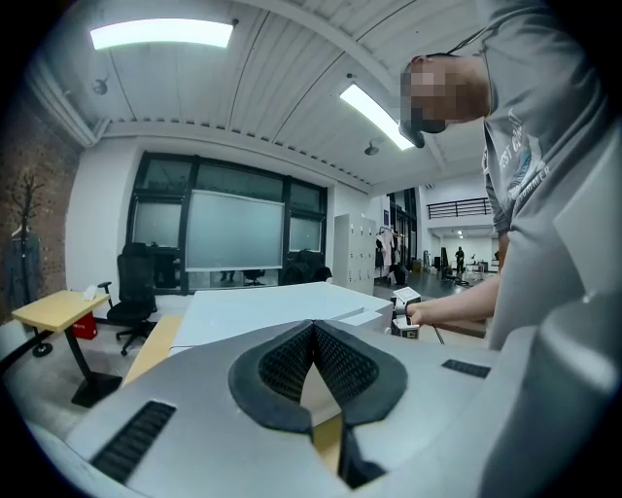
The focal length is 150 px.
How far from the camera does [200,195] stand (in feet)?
6.531

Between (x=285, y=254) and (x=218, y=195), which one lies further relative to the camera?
(x=285, y=254)

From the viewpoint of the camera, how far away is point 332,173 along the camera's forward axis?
9.661 ft

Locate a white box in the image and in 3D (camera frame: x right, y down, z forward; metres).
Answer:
(262, 311), at (-0.101, 0.127, 0.274)

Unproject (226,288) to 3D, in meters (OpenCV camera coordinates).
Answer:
(-1.497, 0.691, 2.303)

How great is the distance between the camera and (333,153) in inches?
95.99

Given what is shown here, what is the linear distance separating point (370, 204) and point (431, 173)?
1705mm

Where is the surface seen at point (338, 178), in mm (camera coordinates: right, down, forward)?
(568, -1557, 3043)

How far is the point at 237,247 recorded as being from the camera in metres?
2.373

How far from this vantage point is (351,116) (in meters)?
1.542

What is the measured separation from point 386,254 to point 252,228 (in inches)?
127.30

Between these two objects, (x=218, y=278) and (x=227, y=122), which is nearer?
(x=227, y=122)

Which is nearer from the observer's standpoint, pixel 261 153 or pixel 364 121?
pixel 364 121

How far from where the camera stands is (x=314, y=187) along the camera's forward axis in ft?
10.624

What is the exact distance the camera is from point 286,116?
5.213 ft

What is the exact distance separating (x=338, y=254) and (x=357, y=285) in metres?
0.738

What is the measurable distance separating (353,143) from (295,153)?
103.9 centimetres

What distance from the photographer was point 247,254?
2470 millimetres
